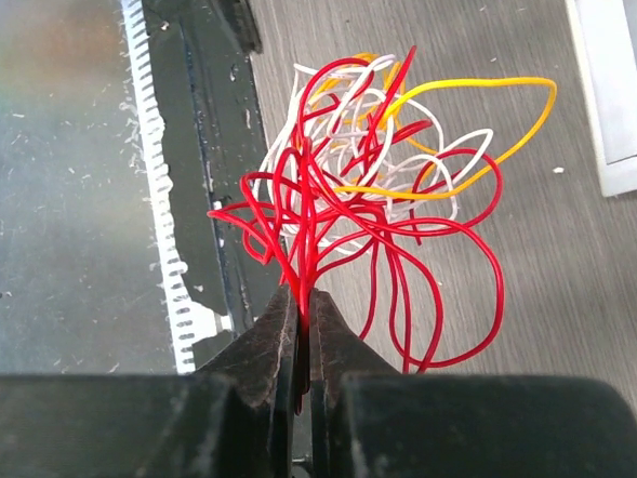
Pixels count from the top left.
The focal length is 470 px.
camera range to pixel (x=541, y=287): 28 centimetres
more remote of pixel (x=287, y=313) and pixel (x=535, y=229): pixel (x=535, y=229)
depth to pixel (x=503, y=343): 28 centimetres
